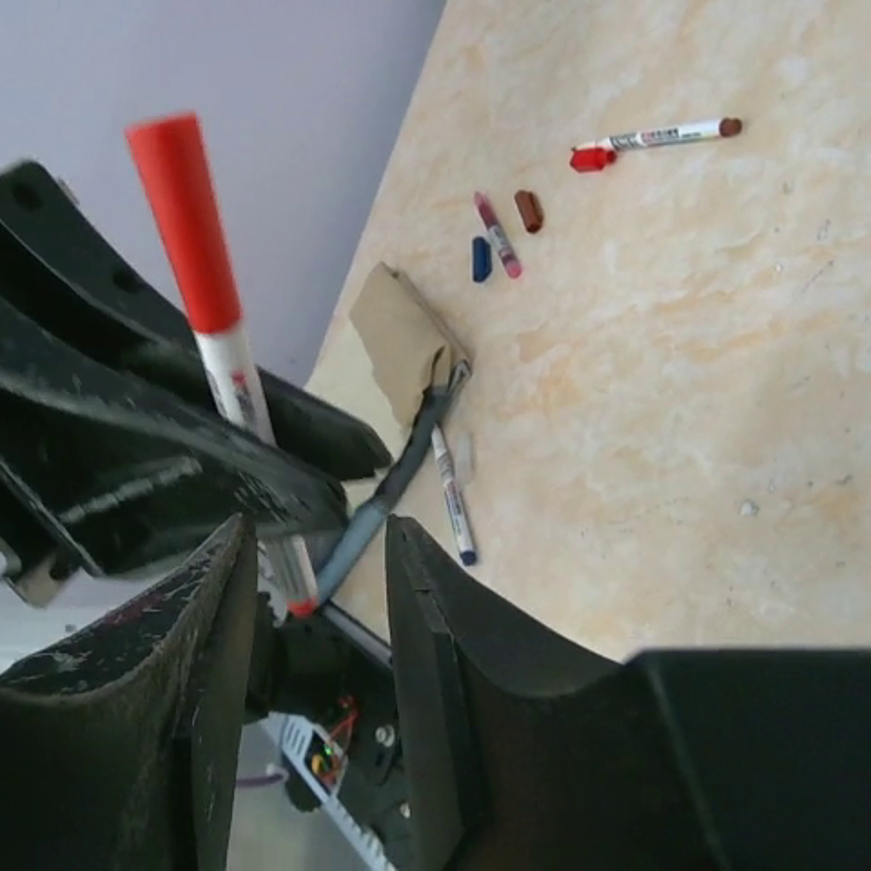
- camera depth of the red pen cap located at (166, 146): 12.0 cm
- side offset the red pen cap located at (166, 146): Left 2.6 cm
